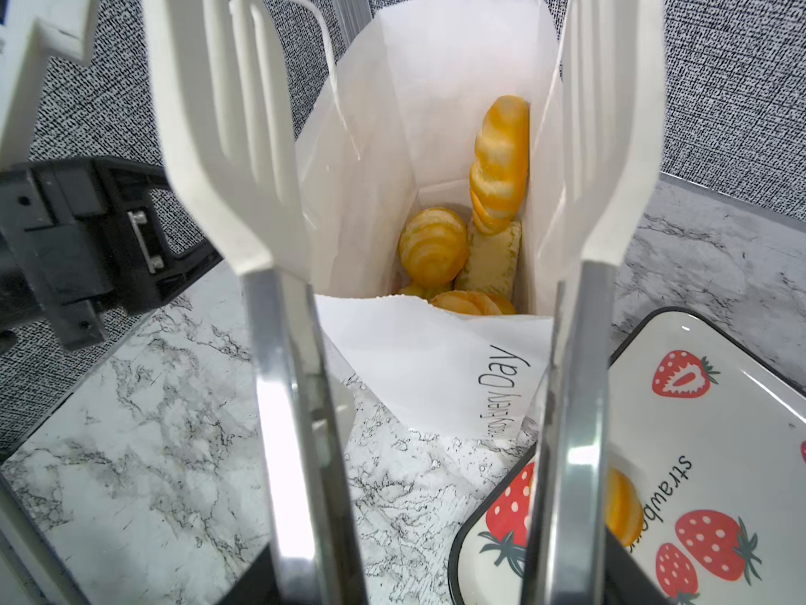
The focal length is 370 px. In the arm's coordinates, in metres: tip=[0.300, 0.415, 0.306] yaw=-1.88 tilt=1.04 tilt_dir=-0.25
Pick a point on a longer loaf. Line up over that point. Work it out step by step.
Longer loaf: pixel (499, 156)
Spot straight below the gripper: (472, 523)
Gap right in the image ≈ 0.037 m
Gap up in the image ≈ 0.224 m
Image right, in the arm's axes = (cos(yaw), sin(yaw)) = (cos(-1.88), sin(-1.88)) = (-0.304, -0.953)
Image up, in the arm's axes = (-sin(yaw), cos(yaw)) = (0.953, -0.304)
Move = gap right * image right + gap up * image up = 0.037 * (-0.304, -0.953) + 0.224 * (0.953, -0.304) = (0.202, -0.103) m
Target = tip + move = (0.300, 0.415) + (0.202, -0.103) = (0.502, 0.312) m
Distance to move = sqrt(0.202^2 + (-0.103)^2) = 0.227 m
Lined up before moving (within 0.02 m)? 0.227 >= 0.02, so no
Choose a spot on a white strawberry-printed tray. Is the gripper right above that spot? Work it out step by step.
White strawberry-printed tray: pixel (789, 402)
Spot straight below the gripper: (472, 523)
Gap right in the image ≈ 0.310 m
Gap up in the image ≈ 0.090 m
Image right, in the arm's axes = (cos(yaw), sin(yaw)) = (cos(-1.88), sin(-1.88)) = (-0.304, -0.953)
Image up, in the arm's axes = (-sin(yaw), cos(yaw)) = (0.953, -0.304)
Move = gap right * image right + gap up * image up = 0.310 * (-0.304, -0.953) + 0.090 * (0.953, -0.304) = (-0.008, -0.323) m
Target = tip + move = (0.300, 0.415) + (-0.008, -0.323) = (0.292, 0.092) m
Distance to move = sqrt((-0.008)^2 + (-0.323)^2) = 0.323 m
Lined up (within 0.02 m)? 0.323 >= 0.02, so no
